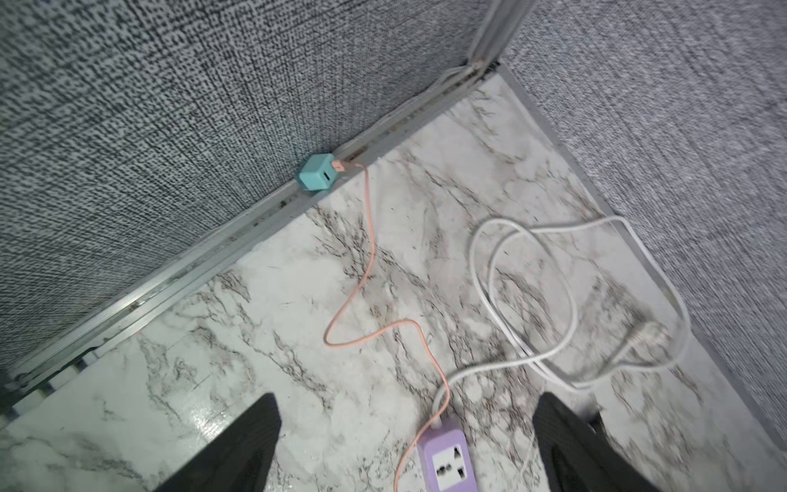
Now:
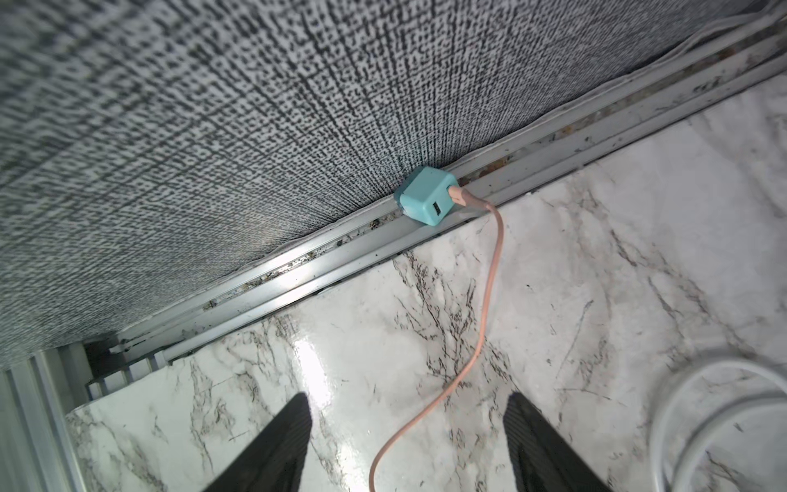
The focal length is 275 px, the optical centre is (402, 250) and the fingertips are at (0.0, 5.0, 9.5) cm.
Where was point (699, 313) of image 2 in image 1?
[474, 203]
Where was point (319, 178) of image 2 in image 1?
[242, 158]
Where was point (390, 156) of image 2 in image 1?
[288, 144]
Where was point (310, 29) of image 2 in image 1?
[253, 58]
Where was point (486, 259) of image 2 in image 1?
[364, 198]
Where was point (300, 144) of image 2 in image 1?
[236, 126]
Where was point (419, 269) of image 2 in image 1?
[324, 214]
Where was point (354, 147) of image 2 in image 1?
[267, 132]
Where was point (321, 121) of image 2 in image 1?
[250, 110]
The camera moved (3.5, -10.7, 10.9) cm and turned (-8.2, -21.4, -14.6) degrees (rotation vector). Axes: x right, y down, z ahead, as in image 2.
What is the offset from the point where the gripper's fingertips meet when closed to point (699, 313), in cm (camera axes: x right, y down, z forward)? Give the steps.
Same point in image 1: (474, 203)
Lens distortion: small, but non-square pixels can throw off triangulation
Estimated depth ≈ 19.7 cm
Right of the camera ≈ 21.3 cm
Down from the camera ≈ 4.2 cm
From the fingertips = (right, down, depth) − fingertips = (21.3, 4.2, 19.7) − (0.0, 5.0, 9.5) = (21.3, -0.8, 10.2) cm
Between the fingers? no
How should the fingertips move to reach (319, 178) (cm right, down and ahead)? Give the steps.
Same point in image 1: (242, 158)
Lens distortion: small
With the camera's turn undone = (242, 158) rotated by (8.2, 21.4, 14.6) degrees = (383, 102)
Parallax in y = 102 − 178 = -76 px
Pixels from centre = 102 − 250 = -148 px
Depth = (focal length × move down − pixels from centre × move ahead) ÷ parallax = (275 × (-10.7) − (-148) × 10.9) ÷ (-76) = (-2942.5 − (-1613.2)) ÷ (-76) = -1329.3 ÷ (-76) = 17.5 cm
Right of the camera ≈ -5.3 cm
Down from the camera ≈ -4.3 cm
From the fingertips = (right, down, depth) − fingertips = (-5.3, -4.3, 17.5) − (0.0, 5.0, 9.5) = (-5.3, -9.3, 8.0) cm
Between the fingers? no
